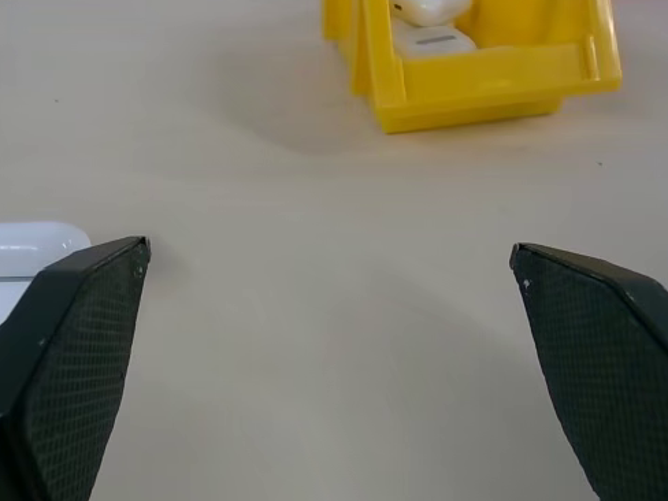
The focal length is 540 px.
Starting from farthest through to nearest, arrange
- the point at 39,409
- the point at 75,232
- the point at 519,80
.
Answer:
the point at 519,80, the point at 75,232, the point at 39,409

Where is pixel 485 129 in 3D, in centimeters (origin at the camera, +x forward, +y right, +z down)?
(29.2, 8.0, -6.5)

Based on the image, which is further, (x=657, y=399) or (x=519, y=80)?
(x=519, y=80)

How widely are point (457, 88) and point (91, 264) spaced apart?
0.22m

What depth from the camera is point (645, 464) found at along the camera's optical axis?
0.228 ft

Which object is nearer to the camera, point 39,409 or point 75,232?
point 39,409

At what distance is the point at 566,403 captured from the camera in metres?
0.09

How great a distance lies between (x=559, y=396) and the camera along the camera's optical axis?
0.296ft

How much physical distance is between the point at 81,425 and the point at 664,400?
72 mm

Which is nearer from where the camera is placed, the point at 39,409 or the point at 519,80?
the point at 39,409

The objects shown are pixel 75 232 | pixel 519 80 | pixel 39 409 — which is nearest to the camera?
pixel 39 409

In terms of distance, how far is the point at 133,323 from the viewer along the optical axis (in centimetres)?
9.2

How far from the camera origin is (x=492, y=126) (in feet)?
0.96

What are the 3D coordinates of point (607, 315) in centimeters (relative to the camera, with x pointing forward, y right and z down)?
(7.6, 3.7, 0.9)

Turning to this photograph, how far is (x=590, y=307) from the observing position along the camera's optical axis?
0.08 metres

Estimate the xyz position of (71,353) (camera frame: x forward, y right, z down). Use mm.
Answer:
(66, -33, 13)

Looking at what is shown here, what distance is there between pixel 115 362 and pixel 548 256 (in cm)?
7.4

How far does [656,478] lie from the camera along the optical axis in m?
0.07

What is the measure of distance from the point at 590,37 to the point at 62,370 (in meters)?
0.27

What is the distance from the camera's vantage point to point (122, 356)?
8.5 centimetres

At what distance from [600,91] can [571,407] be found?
218 millimetres

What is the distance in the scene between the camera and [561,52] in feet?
0.85
